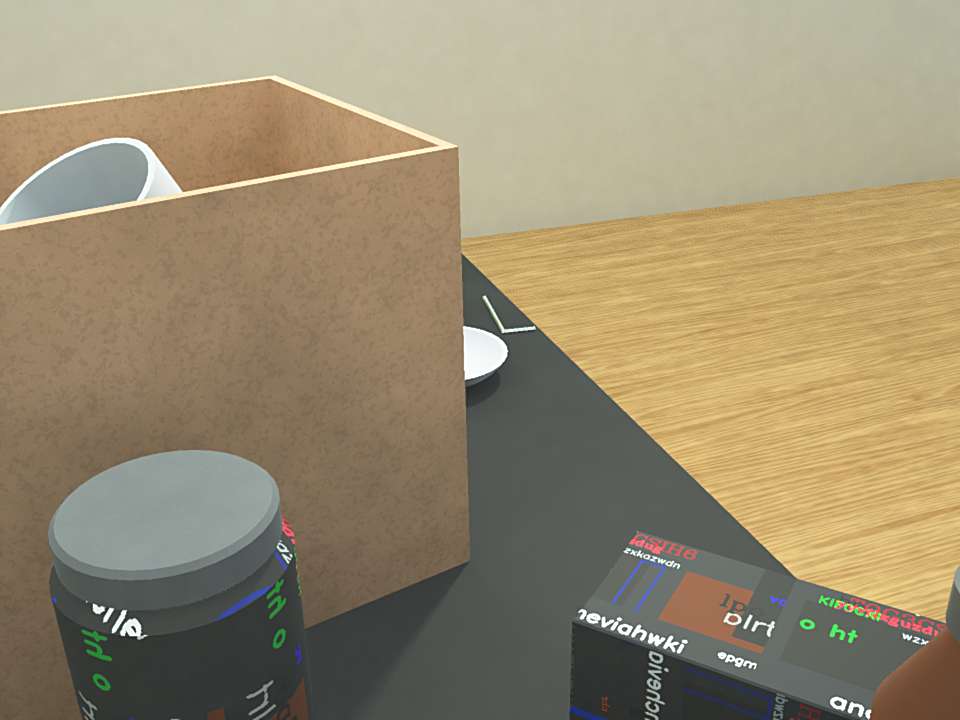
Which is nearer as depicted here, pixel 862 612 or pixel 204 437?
pixel 862 612

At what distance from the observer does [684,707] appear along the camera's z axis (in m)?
0.379

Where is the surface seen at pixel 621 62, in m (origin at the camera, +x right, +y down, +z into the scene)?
(0.420, -0.884, 3.080)

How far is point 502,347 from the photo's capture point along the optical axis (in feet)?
2.407

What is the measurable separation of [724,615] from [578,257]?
8.671 ft

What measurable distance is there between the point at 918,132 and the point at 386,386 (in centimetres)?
349.1

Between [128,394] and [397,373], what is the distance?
0.397 feet

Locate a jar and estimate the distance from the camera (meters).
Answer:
(180, 593), 0.305 meters

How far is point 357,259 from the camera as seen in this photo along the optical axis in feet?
1.444

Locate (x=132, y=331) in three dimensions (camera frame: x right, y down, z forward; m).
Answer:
(-0.133, -0.011, 0.397)

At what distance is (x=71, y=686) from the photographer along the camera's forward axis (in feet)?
1.441

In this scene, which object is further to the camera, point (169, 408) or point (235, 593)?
point (169, 408)

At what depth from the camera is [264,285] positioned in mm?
421

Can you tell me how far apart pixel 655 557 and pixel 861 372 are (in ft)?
6.709

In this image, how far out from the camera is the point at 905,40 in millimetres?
3347

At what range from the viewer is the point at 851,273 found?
112.05 inches

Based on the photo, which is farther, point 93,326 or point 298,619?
point 93,326

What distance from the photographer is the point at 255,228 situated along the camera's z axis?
40.9 centimetres
